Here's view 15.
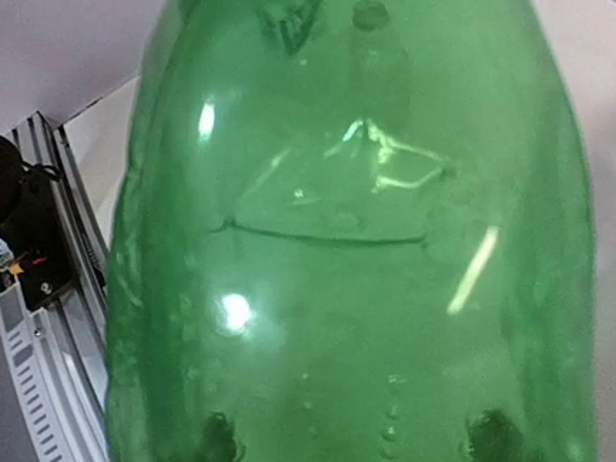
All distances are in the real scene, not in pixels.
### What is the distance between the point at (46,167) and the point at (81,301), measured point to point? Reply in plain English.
That's roughly 19.2 cm.

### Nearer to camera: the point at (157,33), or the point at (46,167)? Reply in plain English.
the point at (46,167)

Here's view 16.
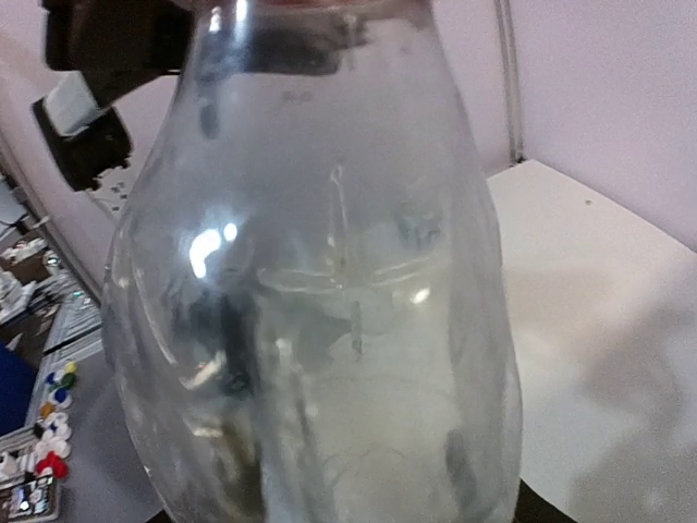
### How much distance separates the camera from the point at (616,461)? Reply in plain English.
Its depth is about 29.0 cm.

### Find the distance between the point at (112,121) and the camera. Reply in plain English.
Close to 37.1 cm.

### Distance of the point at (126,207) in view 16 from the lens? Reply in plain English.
36.4 cm or so.

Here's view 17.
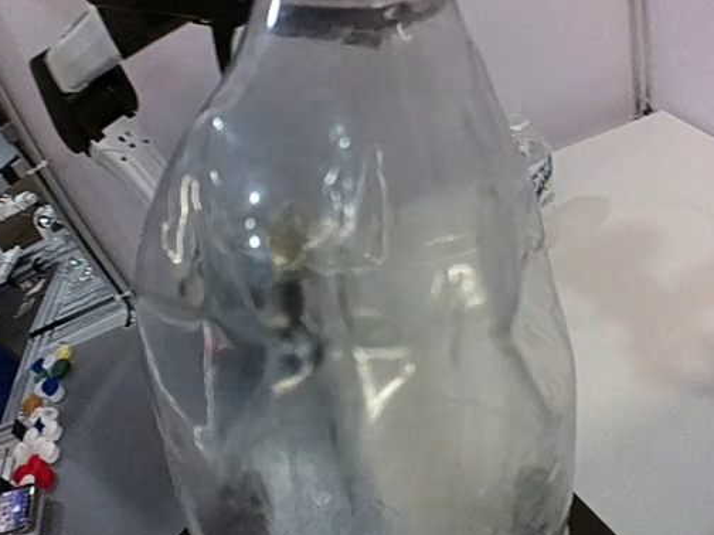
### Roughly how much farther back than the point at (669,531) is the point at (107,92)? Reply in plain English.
The point at (107,92) is 16.6 cm farther back.

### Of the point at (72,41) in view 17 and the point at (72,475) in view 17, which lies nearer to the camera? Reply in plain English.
The point at (72,41) in view 17 is closest.

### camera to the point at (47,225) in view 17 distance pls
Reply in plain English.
About 105.1 cm.

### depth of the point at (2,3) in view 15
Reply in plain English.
That's 48.4 cm.

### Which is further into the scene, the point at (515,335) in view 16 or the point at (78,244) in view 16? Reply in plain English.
The point at (78,244) in view 16 is further.

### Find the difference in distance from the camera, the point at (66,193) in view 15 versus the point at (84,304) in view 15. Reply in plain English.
By about 7.9 cm.

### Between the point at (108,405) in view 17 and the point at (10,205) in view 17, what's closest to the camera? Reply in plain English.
That would be the point at (108,405) in view 17.

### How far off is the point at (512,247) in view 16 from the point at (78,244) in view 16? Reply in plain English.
My estimate is 80.9 cm.

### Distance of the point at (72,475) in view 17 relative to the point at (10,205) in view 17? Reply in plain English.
Close to 81.0 cm.

